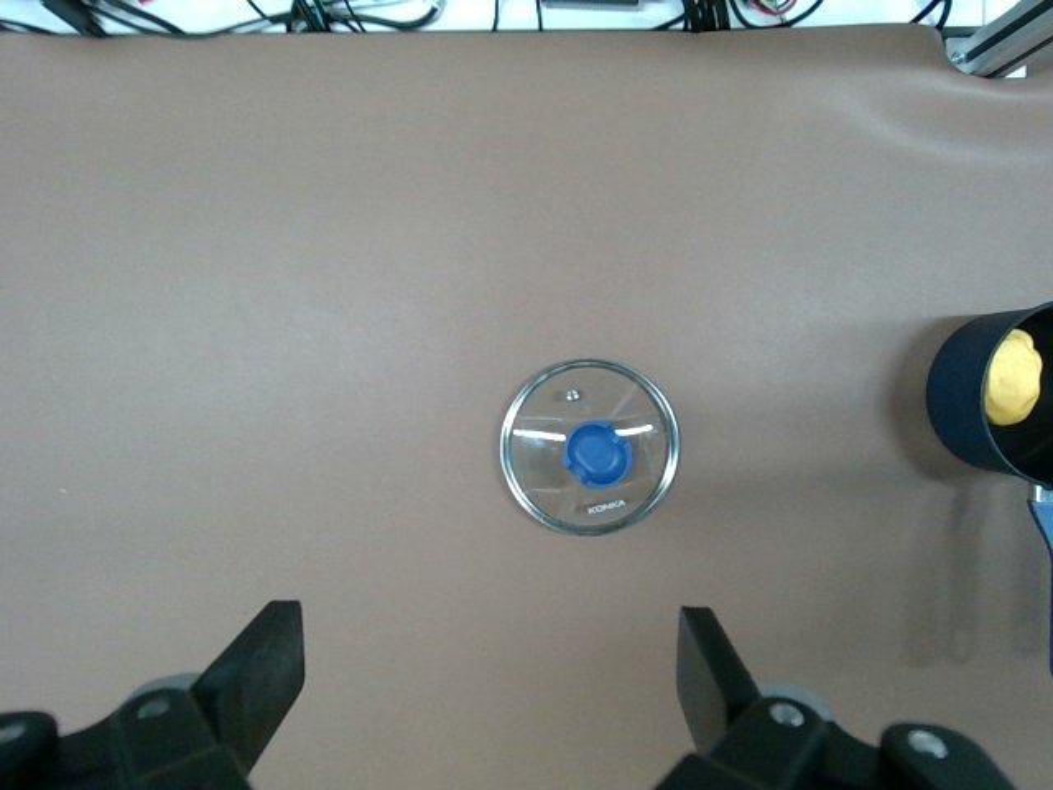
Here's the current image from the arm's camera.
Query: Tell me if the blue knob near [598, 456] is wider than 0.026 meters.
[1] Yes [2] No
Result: 1
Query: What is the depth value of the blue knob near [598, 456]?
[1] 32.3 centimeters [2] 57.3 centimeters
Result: 2
